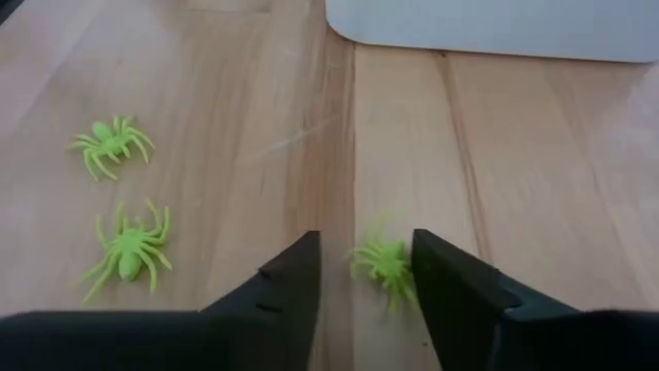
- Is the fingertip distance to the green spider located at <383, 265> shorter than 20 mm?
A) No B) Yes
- B
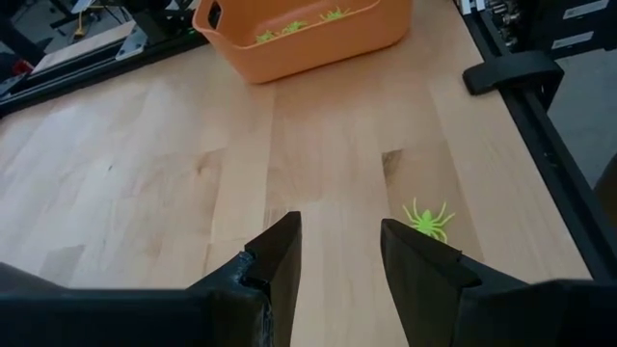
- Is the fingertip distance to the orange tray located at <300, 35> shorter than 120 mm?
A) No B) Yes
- A
